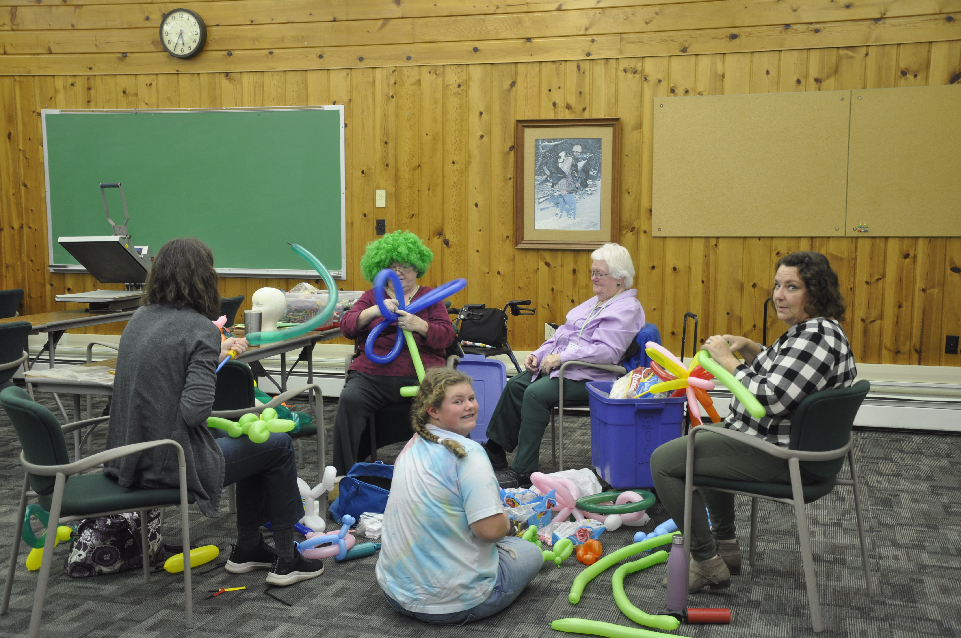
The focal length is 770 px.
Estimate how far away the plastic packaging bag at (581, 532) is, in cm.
301.6
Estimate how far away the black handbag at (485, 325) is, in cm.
431.2
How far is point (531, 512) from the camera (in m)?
3.139
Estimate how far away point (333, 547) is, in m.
2.773
